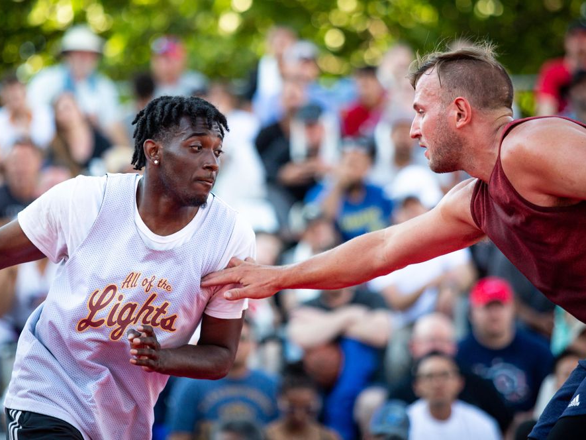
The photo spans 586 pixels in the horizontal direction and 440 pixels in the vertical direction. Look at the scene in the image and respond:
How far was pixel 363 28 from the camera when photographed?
3302 centimetres

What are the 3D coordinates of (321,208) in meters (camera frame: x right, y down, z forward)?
(0.29, -0.12, 20.05)

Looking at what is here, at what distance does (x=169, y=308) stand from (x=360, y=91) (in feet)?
45.0

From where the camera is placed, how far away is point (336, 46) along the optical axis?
109 ft

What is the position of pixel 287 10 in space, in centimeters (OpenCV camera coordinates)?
(-10, -335, 3124)

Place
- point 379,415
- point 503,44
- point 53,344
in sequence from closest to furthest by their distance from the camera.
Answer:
1. point 53,344
2. point 379,415
3. point 503,44

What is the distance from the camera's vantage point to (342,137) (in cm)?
2220

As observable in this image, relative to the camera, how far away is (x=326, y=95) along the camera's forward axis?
23852 millimetres

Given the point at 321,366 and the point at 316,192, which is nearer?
the point at 321,366

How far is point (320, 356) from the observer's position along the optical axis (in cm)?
1735

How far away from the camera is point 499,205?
8552 millimetres

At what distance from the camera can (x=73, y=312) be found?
361 inches

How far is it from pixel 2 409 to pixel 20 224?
7.14 metres

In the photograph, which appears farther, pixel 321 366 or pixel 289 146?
pixel 289 146

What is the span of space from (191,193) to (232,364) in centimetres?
96

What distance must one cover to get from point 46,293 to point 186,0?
15.4 meters

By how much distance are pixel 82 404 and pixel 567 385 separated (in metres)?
2.29

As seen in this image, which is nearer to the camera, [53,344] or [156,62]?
[53,344]

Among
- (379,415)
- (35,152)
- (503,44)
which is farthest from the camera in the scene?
(503,44)

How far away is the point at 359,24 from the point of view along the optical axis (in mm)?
32987

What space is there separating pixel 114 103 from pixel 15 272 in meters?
6.03

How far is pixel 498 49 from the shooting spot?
1265 inches

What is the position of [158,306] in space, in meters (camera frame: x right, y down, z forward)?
(-0.64, 0.41, 9.25)
